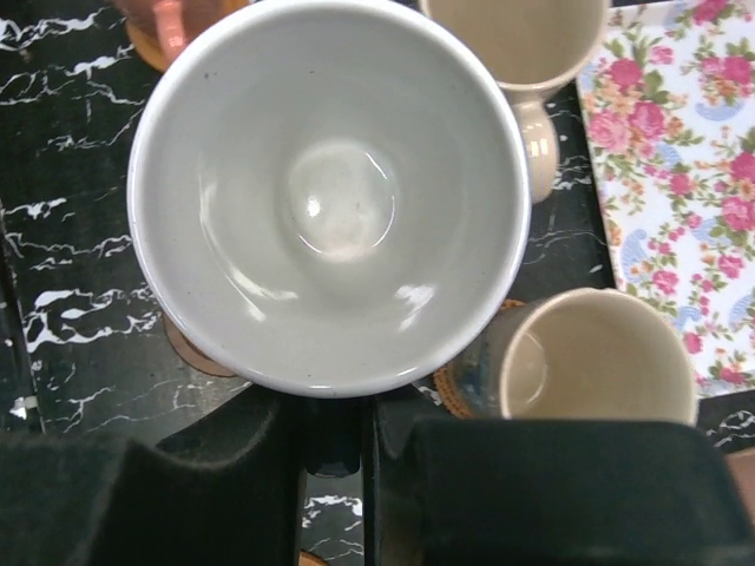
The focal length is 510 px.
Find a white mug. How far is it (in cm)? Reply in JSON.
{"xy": [329, 203], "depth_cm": 11.5}
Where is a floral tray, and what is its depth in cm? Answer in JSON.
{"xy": [721, 120], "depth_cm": 39.4}
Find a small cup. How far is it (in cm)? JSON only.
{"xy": [533, 38], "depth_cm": 27.6}
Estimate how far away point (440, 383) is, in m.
0.363
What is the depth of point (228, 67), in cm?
8.6
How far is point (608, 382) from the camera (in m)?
0.270
